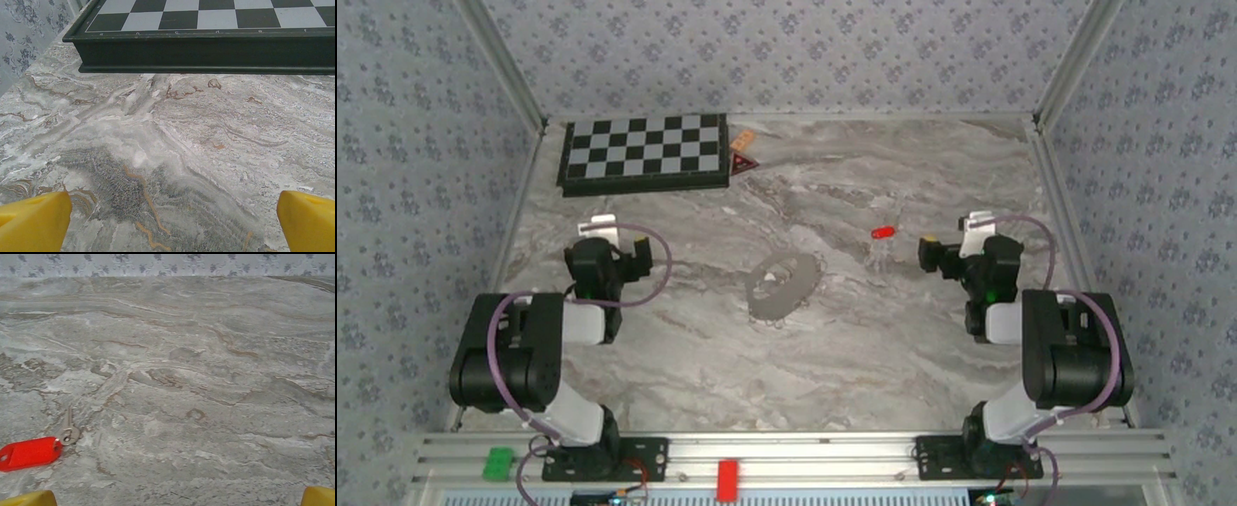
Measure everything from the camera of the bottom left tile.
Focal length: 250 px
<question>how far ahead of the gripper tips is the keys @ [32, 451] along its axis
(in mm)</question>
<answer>Looks like 77 mm.</answer>
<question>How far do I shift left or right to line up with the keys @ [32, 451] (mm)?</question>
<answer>104 mm to the left to line up with the keys @ [32, 451].</answer>
